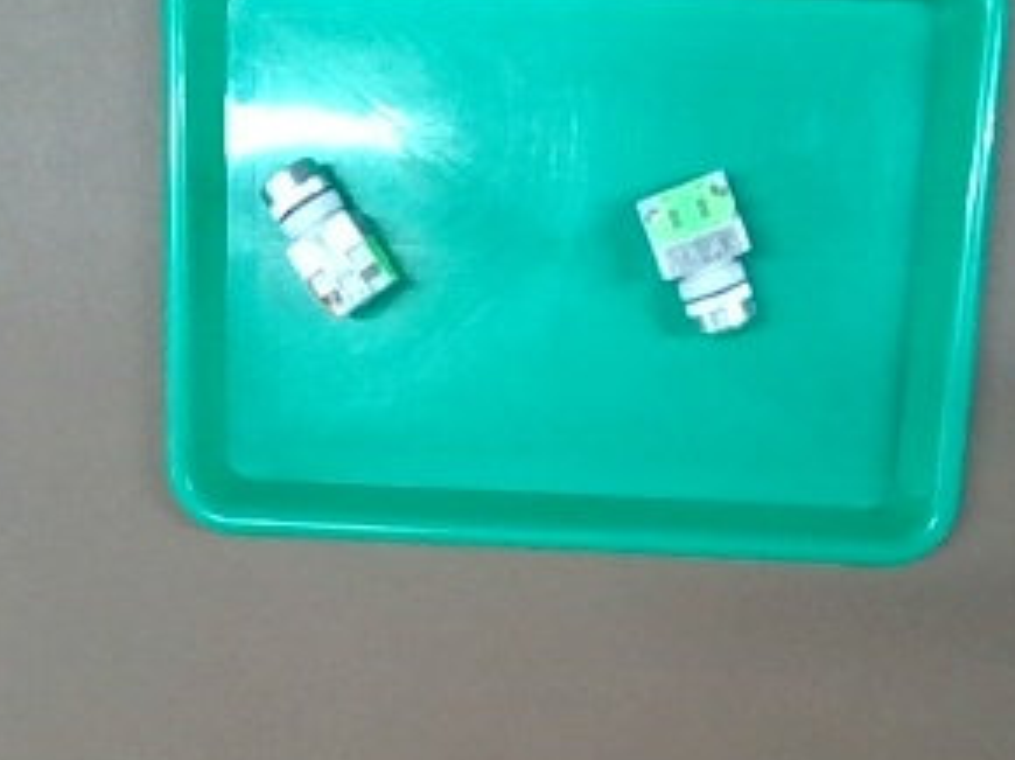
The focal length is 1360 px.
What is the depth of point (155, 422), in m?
0.609
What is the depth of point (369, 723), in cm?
63.1
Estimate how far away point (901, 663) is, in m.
0.612
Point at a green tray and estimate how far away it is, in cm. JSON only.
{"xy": [495, 85], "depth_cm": 57.1}
